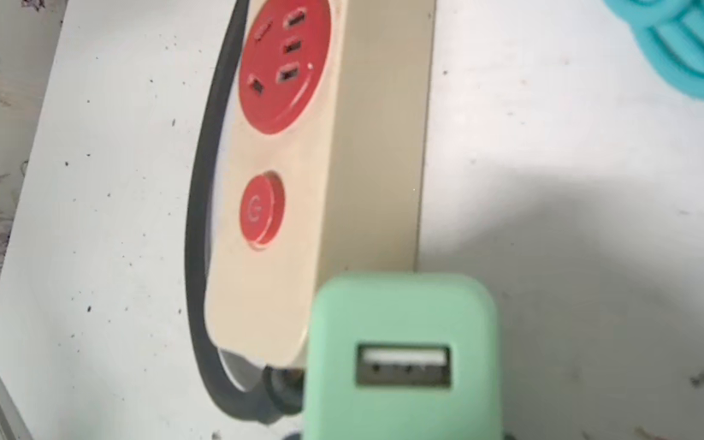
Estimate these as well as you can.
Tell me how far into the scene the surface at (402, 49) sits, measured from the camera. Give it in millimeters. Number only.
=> 129
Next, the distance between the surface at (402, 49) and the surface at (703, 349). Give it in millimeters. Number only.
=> 81
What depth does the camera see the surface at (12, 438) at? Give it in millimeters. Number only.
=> 369
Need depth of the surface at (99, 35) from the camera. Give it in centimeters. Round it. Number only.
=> 37
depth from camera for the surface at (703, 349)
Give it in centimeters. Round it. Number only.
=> 9
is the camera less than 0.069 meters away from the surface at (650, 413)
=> No.
